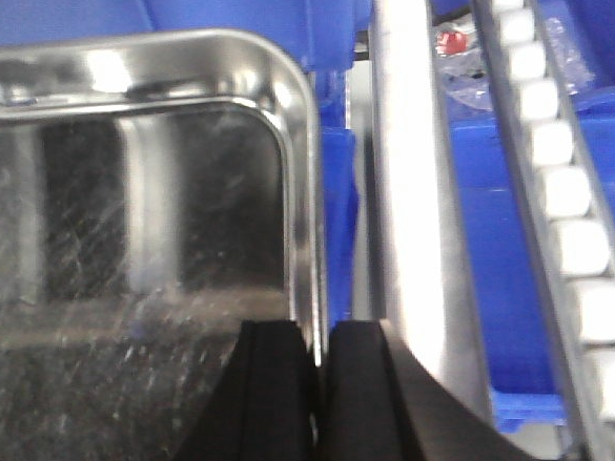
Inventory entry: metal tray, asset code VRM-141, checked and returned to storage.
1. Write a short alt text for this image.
A close-up from above of a shiny metal tray beside metal bars, with blue behind them and a dark gripper in front.
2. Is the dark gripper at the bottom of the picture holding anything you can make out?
Nothing that can be made out
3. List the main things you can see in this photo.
Shiny metal tray, metal bars, blue surface, dark gripper
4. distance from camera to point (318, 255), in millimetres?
178
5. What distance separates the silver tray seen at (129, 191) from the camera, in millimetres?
206
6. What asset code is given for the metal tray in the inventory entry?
The asset code given for the metal tray is VRM-141.
